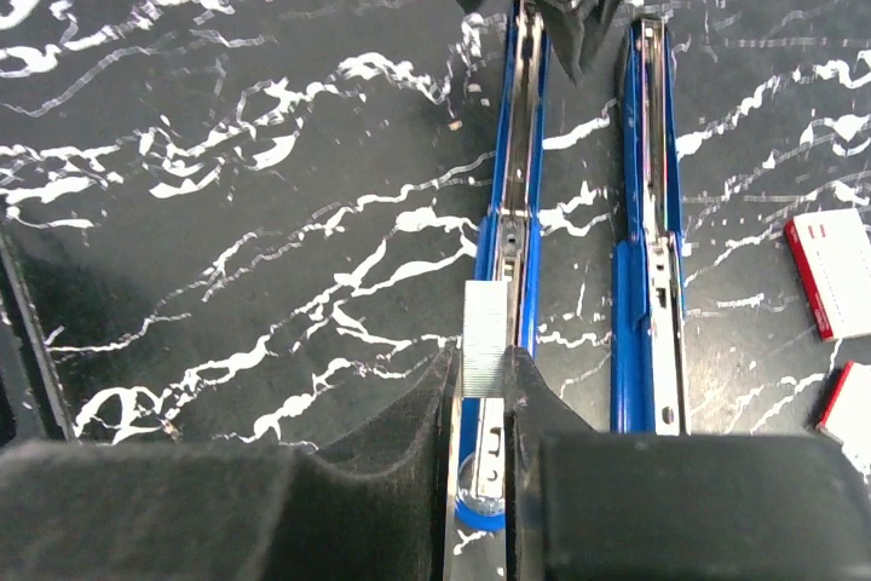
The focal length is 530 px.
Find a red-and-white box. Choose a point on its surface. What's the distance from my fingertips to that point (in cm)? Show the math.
Where the fingertips would meet: pixel (483, 358), depth ≈ 14.9 cm
Red-and-white box: pixel (836, 259), depth ≈ 28.1 cm
Forward = object depth - fingertip depth = 28.1 - 14.9 = 13.2 cm
Right of the fingertips ≈ 18.4 cm
Down from the fingertips ≈ -3.7 cm
Straight-line distance = √(forward² + right² + down²) = √(13.2² + 18.4² + (-3.7)²) = 22.9 cm
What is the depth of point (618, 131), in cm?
30.9
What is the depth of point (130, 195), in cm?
27.4
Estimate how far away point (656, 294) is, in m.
0.252
